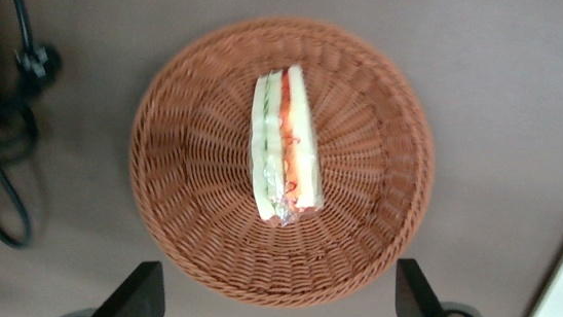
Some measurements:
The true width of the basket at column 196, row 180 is 29 centimeters.
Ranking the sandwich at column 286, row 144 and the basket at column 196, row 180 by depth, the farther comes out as the basket.
